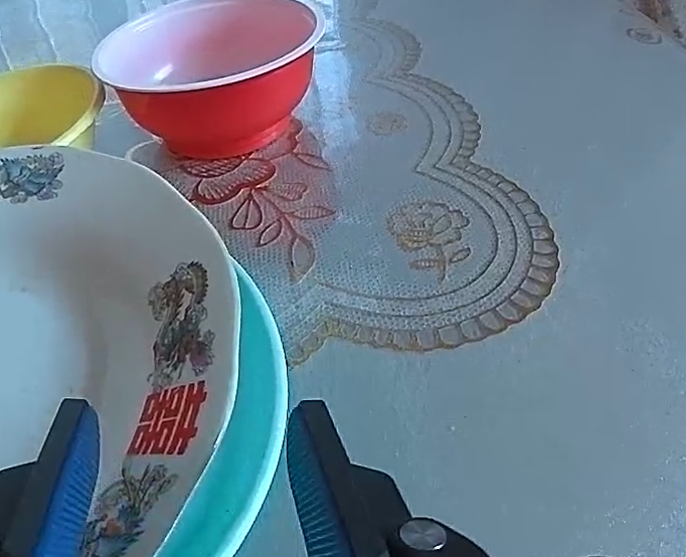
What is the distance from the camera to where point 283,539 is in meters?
0.164

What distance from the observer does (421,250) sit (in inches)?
9.57

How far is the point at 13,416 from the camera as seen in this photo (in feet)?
0.549

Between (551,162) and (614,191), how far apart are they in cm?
3.4

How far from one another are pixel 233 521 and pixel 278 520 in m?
0.018

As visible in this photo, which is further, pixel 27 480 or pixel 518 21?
pixel 518 21

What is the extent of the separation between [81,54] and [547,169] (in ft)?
1.098

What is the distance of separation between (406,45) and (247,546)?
12.25 inches

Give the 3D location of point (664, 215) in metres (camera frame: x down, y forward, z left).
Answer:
(-0.025, 0.252, -0.147)

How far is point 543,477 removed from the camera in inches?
6.89

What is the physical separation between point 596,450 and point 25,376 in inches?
7.23

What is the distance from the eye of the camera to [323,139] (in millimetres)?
302

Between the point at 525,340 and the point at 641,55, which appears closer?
the point at 525,340

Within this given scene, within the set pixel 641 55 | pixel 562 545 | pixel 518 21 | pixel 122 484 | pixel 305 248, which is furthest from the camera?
pixel 518 21

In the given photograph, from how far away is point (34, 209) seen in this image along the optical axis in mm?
204

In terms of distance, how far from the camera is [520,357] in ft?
0.676

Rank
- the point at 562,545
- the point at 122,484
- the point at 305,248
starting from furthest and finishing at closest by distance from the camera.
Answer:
the point at 305,248 > the point at 562,545 > the point at 122,484

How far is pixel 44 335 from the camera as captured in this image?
0.188 metres

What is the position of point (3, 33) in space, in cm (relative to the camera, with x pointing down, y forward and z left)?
(-22.5, 46.7, 29.8)

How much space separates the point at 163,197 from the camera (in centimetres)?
18.8

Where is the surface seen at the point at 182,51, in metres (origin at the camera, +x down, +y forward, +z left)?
(-0.126, 0.317, 0.085)

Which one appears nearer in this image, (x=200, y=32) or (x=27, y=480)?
(x=27, y=480)
